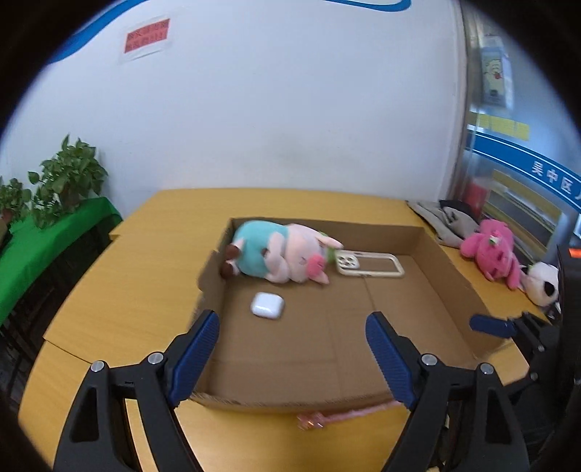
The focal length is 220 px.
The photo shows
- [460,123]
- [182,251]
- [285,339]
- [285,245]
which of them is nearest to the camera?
[285,339]

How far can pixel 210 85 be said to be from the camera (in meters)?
0.616

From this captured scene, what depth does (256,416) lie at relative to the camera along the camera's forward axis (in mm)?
210

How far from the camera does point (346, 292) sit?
396 mm

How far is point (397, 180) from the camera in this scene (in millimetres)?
863

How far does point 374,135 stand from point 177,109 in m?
0.784

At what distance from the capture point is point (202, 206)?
2.310 ft

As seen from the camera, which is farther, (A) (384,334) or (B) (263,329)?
(B) (263,329)

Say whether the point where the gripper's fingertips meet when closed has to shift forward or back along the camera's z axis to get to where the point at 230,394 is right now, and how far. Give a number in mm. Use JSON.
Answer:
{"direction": "forward", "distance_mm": 96}

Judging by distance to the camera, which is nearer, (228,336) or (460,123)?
(228,336)

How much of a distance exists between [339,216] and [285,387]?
543mm

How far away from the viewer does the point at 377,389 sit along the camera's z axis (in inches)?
9.39

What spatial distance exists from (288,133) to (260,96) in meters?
0.183

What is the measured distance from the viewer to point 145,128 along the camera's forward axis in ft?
2.206

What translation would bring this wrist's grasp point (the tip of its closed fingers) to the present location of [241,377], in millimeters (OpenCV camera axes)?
(-64, 128, 118)

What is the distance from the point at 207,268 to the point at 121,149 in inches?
35.33

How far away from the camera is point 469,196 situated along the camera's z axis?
812 mm

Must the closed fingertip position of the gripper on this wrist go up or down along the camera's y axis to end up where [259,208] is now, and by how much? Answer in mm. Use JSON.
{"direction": "up", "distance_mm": 169}

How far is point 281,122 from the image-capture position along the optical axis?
724 mm

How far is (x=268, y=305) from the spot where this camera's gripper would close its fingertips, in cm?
21.1

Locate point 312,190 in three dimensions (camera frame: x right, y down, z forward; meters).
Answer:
(0.088, -0.250, 0.884)

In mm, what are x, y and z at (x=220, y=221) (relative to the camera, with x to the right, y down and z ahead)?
(-203, -86, 613)

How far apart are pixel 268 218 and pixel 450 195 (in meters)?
0.963

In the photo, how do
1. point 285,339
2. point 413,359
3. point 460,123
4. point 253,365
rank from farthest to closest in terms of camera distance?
1. point 460,123
2. point 285,339
3. point 253,365
4. point 413,359

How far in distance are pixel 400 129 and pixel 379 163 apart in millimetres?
181

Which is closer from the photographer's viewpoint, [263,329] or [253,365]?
[253,365]

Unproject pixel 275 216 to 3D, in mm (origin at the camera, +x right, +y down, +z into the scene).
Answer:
(-45, -104, 656)
